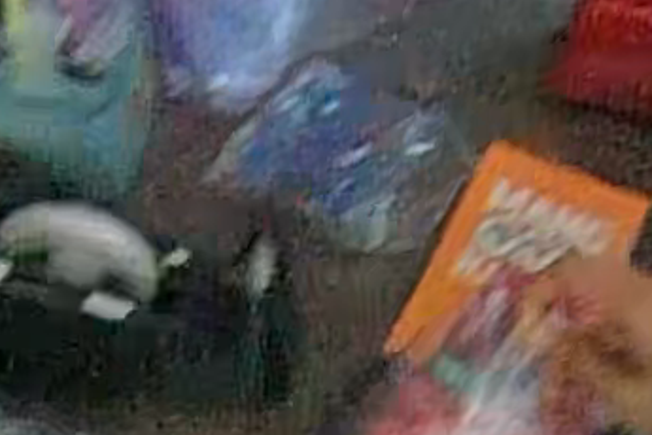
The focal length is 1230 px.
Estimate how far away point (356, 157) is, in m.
0.72
